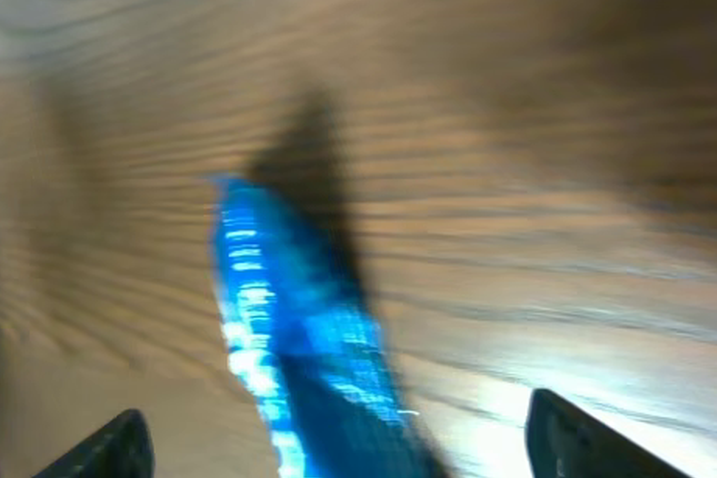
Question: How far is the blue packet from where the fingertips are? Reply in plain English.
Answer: Close to 79mm.

